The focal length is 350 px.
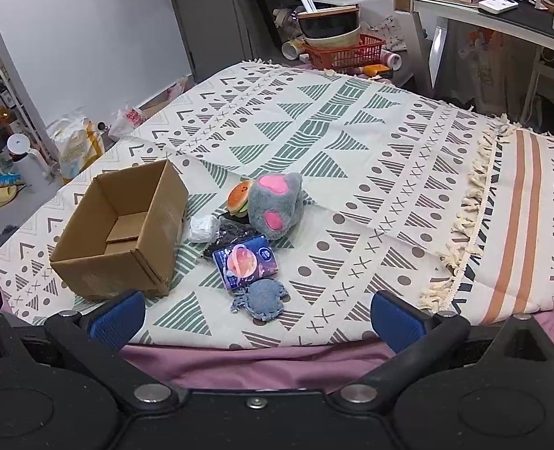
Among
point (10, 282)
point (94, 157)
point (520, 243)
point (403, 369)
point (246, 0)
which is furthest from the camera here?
point (94, 157)

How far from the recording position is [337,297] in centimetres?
41.8

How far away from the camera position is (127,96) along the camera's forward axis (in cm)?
159.4

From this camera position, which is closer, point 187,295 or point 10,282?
point 187,295

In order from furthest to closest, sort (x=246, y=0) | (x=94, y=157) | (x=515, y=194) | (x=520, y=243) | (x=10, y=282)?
(x=94, y=157)
(x=246, y=0)
(x=10, y=282)
(x=515, y=194)
(x=520, y=243)

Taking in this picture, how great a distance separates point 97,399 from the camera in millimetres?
51

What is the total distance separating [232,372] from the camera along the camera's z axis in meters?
0.38

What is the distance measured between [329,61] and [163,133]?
44.0cm

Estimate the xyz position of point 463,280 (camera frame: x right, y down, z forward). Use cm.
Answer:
(22.7, 6.9, 38.2)

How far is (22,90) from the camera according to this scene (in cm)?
117.6

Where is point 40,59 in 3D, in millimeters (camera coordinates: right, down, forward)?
(-1016, -710, 1143)

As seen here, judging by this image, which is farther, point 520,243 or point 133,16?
point 133,16

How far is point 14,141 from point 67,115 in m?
0.31

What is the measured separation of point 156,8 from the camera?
4.897ft

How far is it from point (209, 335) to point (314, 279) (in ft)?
0.49

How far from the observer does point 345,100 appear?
71.2 centimetres

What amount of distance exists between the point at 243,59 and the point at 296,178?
1.36m

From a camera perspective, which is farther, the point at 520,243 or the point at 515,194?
the point at 515,194

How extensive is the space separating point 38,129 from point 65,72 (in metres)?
0.33

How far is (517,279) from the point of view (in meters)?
0.37

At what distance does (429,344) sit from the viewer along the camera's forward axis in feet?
0.25

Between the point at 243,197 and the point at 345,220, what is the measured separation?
14.4 cm

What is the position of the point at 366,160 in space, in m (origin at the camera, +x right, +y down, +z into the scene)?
(0.150, -0.106, 0.569)
